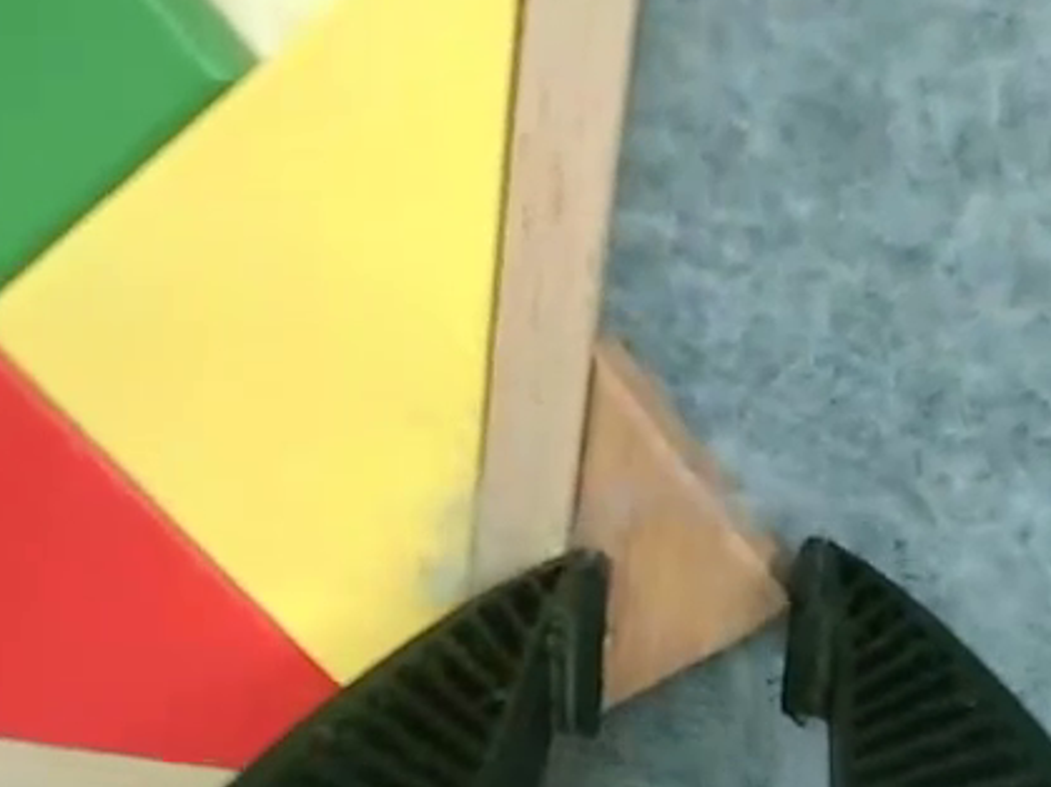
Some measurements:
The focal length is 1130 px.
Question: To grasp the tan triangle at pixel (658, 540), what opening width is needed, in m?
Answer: Measured across, the tan triangle at pixel (658, 540) comes to 0.017 m.

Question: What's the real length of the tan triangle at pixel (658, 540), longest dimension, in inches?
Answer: The true length of the tan triangle at pixel (658, 540), not its pixel size, is 1.3 in.

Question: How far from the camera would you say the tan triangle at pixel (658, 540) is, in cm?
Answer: The camera sees the tan triangle at pixel (658, 540) at a depth of 12.1 cm.

